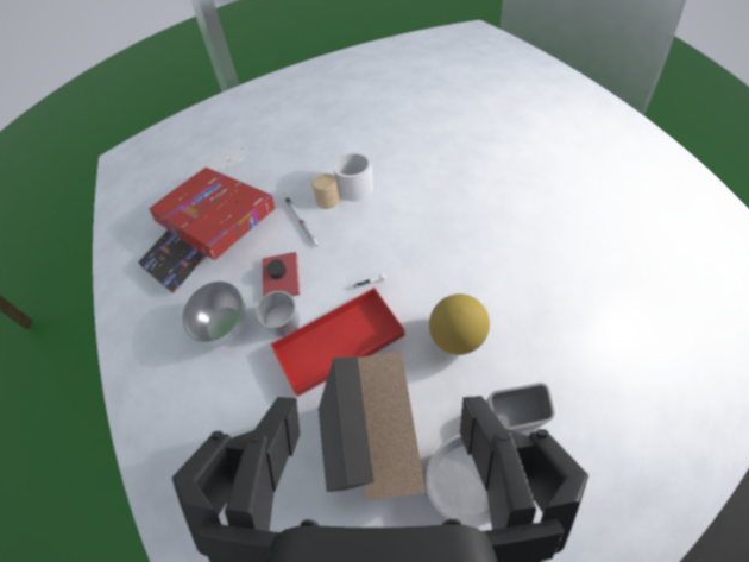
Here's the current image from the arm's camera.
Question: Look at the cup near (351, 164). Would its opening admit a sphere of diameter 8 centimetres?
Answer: Nope.

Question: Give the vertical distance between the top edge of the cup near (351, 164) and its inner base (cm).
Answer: 4 centimetres.

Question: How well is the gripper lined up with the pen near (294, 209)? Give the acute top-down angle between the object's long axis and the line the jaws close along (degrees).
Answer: 59 deg.

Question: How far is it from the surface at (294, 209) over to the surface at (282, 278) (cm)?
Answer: 12 centimetres.

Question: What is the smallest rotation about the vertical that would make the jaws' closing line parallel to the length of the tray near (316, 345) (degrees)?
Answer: 31 deg.

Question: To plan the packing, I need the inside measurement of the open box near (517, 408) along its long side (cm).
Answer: 6 centimetres.

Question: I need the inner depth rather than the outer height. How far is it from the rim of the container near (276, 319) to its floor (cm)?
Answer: 3 centimetres.

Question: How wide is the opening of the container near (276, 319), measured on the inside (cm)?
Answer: 4 centimetres.

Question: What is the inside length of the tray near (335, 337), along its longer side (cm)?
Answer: 14 centimetres.

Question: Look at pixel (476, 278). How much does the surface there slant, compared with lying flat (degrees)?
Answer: 0 deg.

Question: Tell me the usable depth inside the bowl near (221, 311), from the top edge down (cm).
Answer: 4 centimetres.

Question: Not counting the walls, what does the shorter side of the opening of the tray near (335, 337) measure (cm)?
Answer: 6 centimetres.

